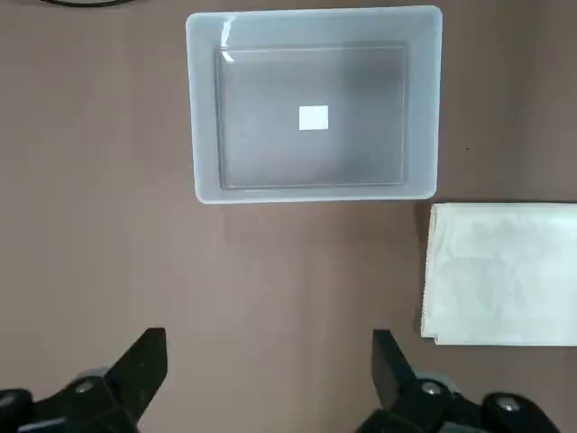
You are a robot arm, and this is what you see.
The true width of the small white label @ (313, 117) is 4 centimeters.
